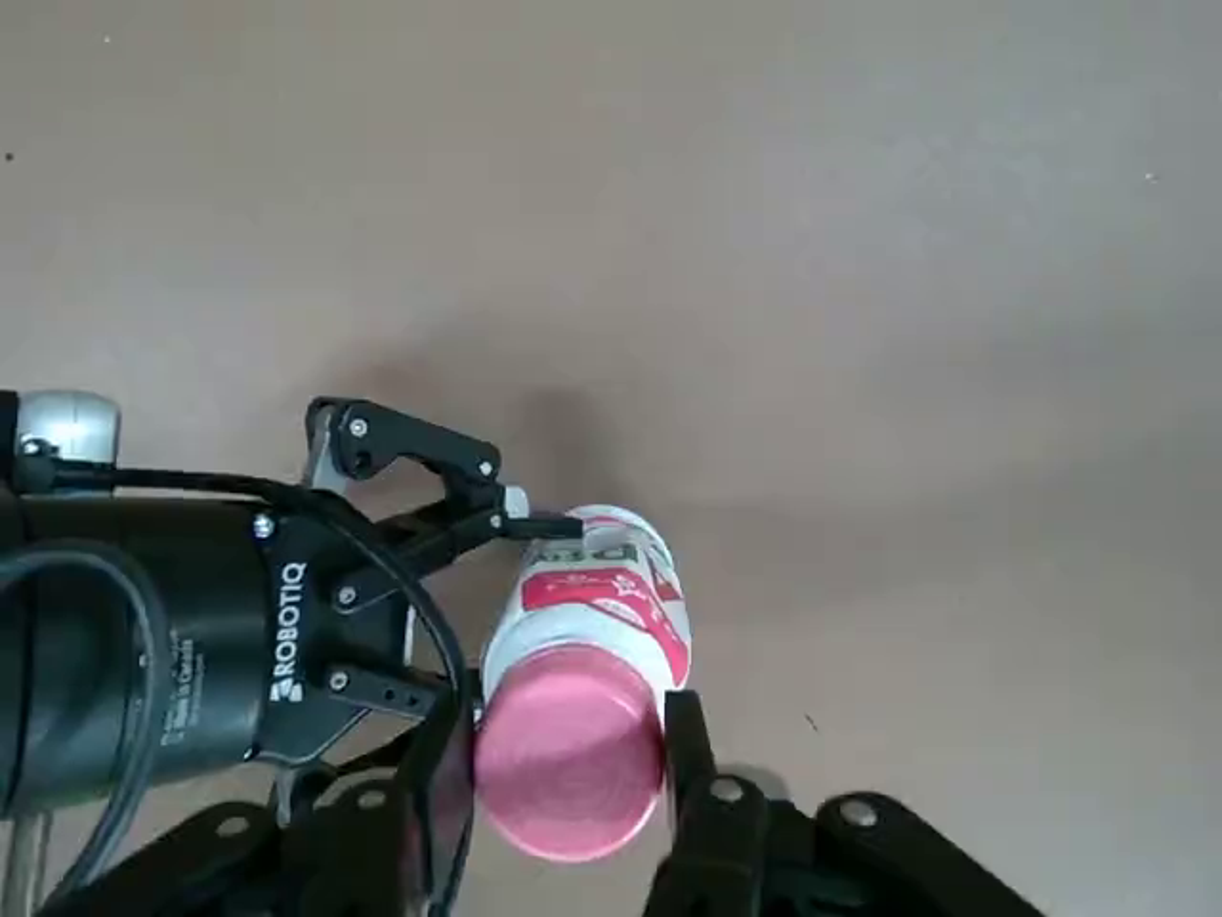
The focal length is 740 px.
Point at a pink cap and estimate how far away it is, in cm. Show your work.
Location: (569, 736)
Edges: (568, 646), (568, 862)
Size in the image = 862 − 646 = 216 px
Real size ≈ 4.2 cm
Depth = focal length × real size ÷ size in the image = 740 × 4.2 ÷ 216 = 14.4 cm
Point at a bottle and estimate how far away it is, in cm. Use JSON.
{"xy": [587, 650], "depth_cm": 15.9}
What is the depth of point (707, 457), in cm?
33.9
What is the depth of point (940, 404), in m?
0.33
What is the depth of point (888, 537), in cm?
34.1
